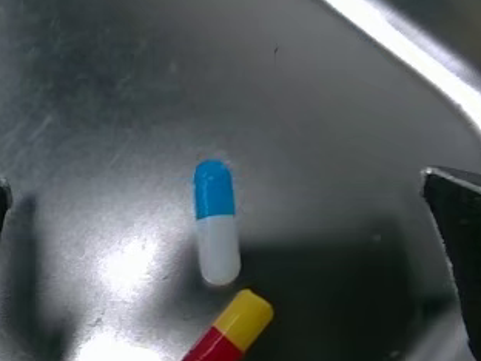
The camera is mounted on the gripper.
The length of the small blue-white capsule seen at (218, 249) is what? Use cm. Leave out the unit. 2.3
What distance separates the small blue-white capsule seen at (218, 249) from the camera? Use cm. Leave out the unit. 10.7
